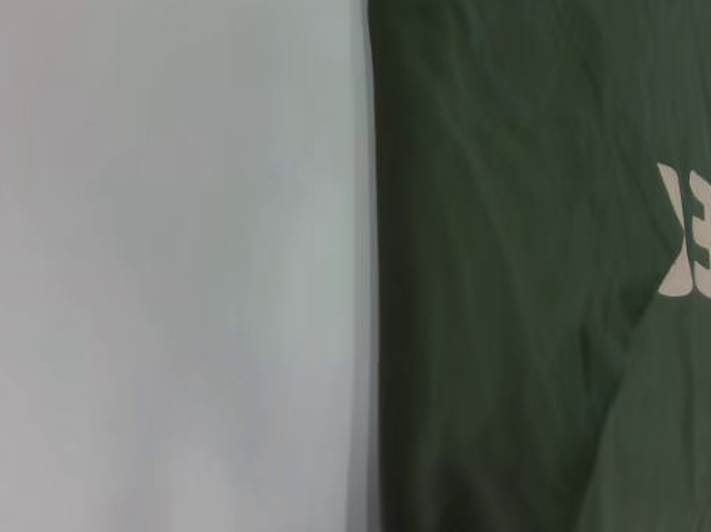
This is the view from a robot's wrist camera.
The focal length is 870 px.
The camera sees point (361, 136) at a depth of 8.5in.
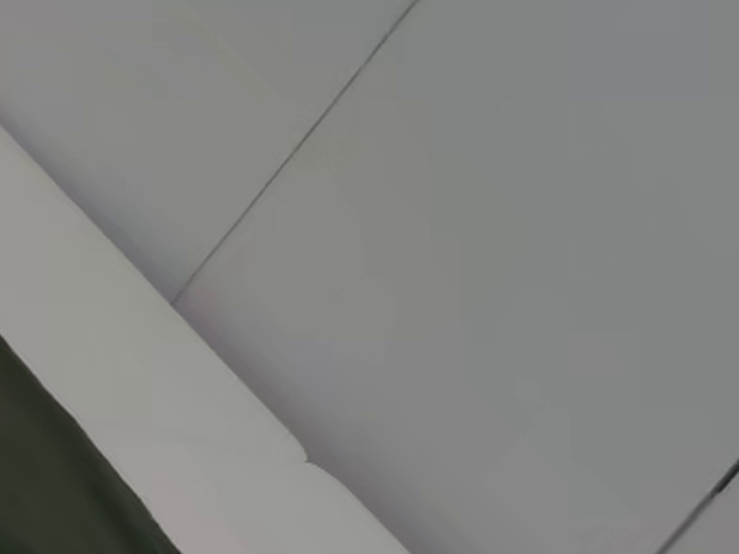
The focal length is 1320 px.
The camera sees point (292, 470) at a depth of 33.5in.
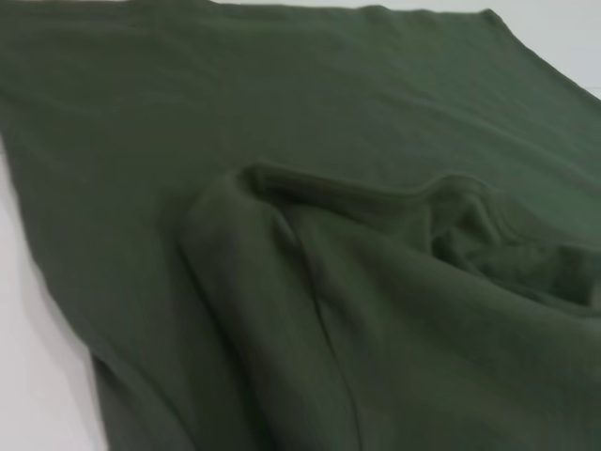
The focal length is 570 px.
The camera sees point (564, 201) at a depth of 15.9in.
